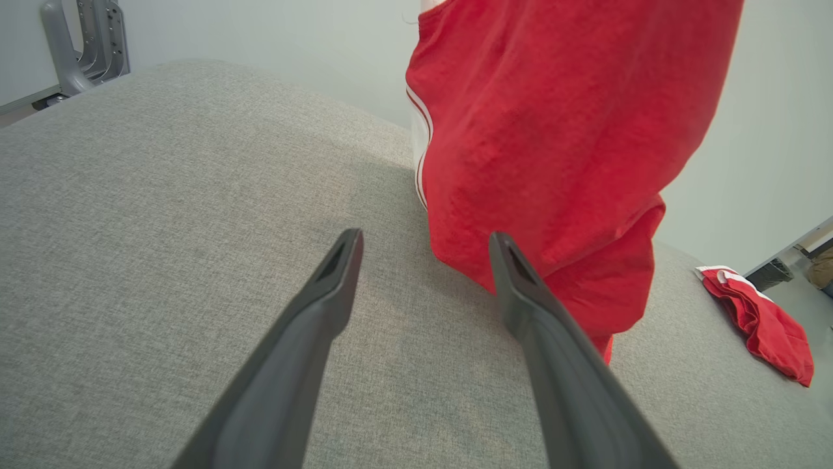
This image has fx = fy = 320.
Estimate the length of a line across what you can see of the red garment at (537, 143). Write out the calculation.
Physical span ≈ 16.7 cm
Opposite edges: (421, 115), (674, 177)
Span in the image = √((674 - 421)² + (177 - 115)²) = 260 px
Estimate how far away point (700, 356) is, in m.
0.349
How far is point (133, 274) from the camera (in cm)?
18.9
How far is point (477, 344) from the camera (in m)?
0.247
